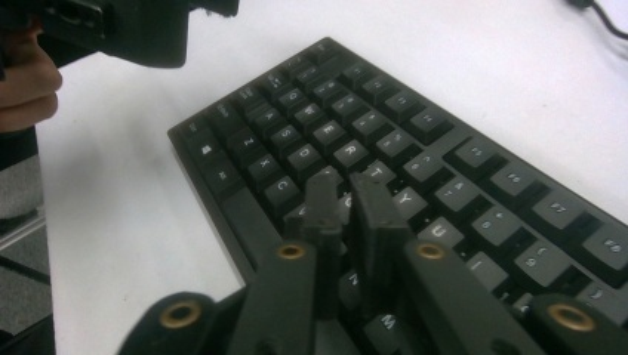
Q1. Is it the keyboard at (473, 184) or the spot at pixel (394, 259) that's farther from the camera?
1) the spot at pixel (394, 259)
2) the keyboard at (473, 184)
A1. 2

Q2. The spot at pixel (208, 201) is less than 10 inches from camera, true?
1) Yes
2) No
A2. 1

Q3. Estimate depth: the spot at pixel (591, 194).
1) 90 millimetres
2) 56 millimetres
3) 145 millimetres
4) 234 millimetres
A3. 3

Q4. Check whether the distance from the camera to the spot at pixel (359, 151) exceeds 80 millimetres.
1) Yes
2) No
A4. 1

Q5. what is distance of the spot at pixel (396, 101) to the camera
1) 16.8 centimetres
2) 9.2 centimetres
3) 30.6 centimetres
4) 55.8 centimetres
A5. 1

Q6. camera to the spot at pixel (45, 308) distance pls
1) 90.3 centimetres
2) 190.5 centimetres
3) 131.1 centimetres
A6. 1

